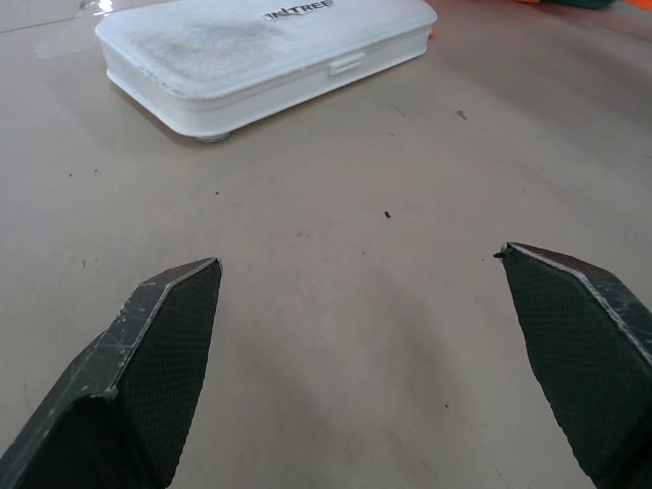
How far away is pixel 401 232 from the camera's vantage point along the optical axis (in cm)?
18.0

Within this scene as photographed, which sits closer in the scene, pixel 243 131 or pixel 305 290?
pixel 305 290

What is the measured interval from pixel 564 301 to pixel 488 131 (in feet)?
0.620

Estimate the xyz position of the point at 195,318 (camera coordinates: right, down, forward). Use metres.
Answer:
(-0.027, 0.015, 0.083)

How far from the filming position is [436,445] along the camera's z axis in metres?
0.123

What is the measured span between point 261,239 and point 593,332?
0.125 meters

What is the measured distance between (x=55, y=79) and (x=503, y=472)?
11.48 inches

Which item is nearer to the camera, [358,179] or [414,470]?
[414,470]

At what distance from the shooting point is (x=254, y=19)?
0.225 m

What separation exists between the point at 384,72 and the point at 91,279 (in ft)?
0.731

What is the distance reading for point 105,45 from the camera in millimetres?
201

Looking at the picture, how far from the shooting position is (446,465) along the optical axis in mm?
119

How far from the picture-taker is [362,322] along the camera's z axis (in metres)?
0.148

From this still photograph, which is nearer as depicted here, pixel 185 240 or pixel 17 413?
pixel 17 413

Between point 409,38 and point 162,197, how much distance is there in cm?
18.7

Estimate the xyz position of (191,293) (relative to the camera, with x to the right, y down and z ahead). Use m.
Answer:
(-0.028, 0.010, 0.082)

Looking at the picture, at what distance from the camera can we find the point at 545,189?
0.683ft

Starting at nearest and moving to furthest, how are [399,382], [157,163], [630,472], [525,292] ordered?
[630,472], [525,292], [399,382], [157,163]

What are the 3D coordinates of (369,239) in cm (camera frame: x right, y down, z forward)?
(1.9, -0.3, 17.5)

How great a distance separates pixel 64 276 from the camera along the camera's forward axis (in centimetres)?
14.7

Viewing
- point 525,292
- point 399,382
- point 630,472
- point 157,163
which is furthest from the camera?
point 157,163

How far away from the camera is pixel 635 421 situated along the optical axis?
5.8 centimetres
